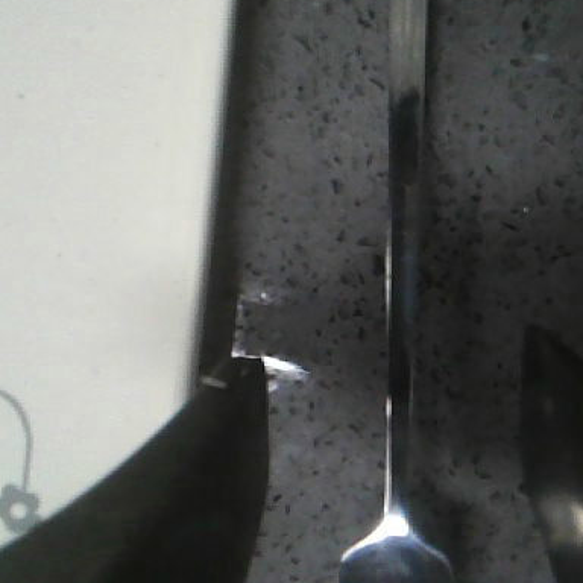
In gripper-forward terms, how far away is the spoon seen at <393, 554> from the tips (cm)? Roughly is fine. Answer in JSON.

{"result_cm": 3}

